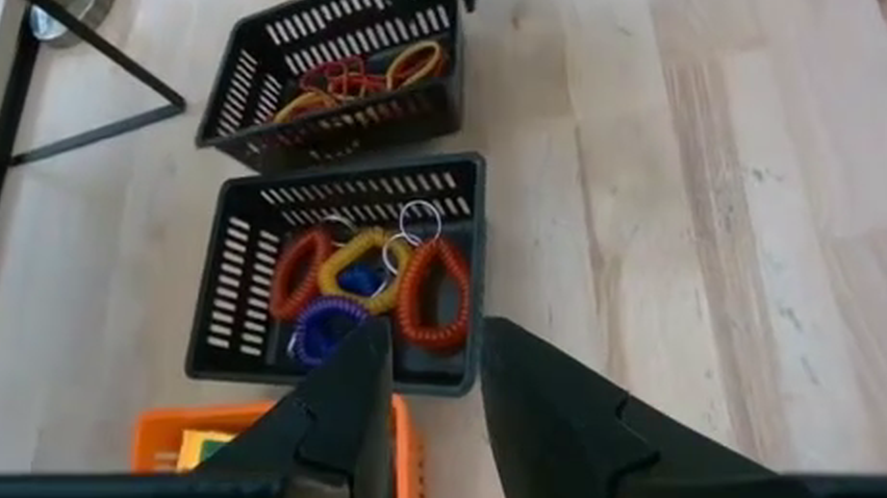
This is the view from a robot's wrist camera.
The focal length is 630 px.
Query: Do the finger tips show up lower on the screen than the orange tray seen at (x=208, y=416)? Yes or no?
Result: No.
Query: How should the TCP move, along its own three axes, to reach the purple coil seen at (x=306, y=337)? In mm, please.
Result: You'd move 47mm left, 113mm down and 198mm forward.
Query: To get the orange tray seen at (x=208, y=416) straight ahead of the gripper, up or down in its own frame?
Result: Move down.
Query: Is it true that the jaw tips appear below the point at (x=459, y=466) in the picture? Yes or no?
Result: No.
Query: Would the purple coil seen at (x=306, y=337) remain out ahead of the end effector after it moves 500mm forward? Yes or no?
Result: No
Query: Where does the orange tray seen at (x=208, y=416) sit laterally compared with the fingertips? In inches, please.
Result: That's 3.6in left.
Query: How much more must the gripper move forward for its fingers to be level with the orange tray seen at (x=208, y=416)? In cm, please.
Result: The orange tray seen at (x=208, y=416): 15.8cm.
